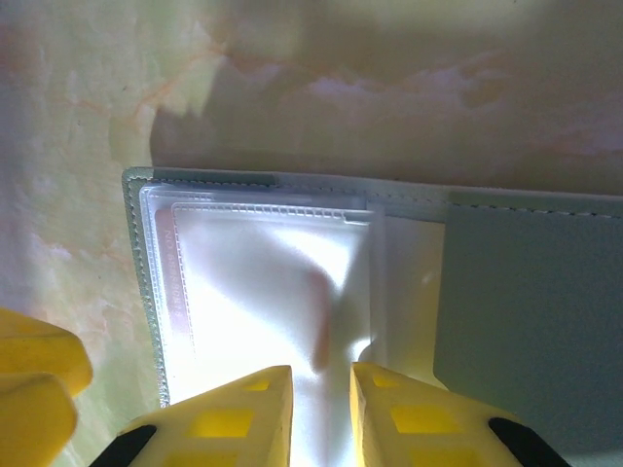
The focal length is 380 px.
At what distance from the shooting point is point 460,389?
8.4 centimetres

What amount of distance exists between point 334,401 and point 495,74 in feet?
0.29

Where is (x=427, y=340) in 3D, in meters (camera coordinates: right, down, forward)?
(0.026, 0.024, 0.086)

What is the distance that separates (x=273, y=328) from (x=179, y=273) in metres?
0.04

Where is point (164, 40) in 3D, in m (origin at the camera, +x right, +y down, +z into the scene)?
(-0.043, -0.056, 0.108)

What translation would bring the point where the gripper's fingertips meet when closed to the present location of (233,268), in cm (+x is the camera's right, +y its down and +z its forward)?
(-2.4, -2.7, 1.3)

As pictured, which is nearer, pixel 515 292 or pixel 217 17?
pixel 515 292

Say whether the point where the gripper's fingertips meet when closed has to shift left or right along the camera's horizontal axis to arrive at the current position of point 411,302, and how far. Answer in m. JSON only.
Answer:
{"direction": "right", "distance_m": 0.020}

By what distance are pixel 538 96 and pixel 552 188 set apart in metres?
0.02

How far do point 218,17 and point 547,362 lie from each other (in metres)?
0.11

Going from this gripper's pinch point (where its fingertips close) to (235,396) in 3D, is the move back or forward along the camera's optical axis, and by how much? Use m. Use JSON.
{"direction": "back", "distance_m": 0.019}

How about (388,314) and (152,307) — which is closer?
(388,314)

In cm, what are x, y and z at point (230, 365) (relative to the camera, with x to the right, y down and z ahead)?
(-2.6, 4.0, 11.6)

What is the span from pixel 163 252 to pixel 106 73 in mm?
63

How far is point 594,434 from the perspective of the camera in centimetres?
7.4

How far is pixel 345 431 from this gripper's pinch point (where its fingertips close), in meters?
0.02

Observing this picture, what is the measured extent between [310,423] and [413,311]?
0.169 feet

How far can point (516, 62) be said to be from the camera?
0.223ft

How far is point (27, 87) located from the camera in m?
0.15

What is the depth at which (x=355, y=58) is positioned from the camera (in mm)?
82

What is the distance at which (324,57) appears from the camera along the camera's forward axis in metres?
0.09

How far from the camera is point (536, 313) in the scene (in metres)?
0.07

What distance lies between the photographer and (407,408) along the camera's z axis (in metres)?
0.07

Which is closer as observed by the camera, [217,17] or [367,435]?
[367,435]

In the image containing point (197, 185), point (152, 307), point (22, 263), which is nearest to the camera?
point (197, 185)

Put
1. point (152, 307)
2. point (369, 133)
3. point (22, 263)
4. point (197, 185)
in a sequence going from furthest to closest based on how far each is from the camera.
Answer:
point (22, 263) > point (152, 307) > point (197, 185) > point (369, 133)

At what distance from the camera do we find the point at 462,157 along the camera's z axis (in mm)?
76
